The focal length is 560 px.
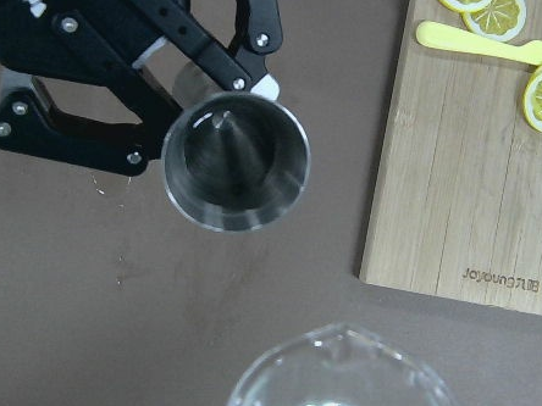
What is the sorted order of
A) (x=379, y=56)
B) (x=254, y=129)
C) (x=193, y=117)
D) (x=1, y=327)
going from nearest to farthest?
1. (x=193, y=117)
2. (x=254, y=129)
3. (x=1, y=327)
4. (x=379, y=56)

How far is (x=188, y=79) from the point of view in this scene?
228 millimetres

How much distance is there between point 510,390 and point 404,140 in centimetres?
24.2

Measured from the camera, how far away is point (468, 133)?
483mm

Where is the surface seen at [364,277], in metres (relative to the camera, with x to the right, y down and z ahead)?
(0.079, 0.062, 0.477)

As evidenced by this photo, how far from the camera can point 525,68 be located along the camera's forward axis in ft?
1.598

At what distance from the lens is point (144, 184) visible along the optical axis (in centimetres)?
47.0

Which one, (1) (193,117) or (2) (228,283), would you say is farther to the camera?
(2) (228,283)

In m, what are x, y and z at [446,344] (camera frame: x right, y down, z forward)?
(0.153, 0.124, 0.498)

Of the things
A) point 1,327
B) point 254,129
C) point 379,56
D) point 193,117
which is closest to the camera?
point 193,117

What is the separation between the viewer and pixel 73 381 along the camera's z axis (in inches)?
18.30

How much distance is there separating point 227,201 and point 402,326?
320mm

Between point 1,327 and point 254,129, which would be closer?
point 254,129

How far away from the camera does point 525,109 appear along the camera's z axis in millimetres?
481

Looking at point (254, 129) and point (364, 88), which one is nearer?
point (254, 129)

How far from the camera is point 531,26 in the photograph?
1.599ft

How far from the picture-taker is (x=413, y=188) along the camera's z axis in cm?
47.8

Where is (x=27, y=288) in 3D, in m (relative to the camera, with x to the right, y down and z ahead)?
(-0.195, 0.068, 0.461)

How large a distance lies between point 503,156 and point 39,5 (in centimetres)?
41.0

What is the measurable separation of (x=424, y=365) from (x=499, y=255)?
11.6cm

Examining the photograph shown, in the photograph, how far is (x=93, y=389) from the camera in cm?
46.6

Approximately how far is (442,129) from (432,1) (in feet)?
0.366

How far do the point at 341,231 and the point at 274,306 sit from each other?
0.282ft
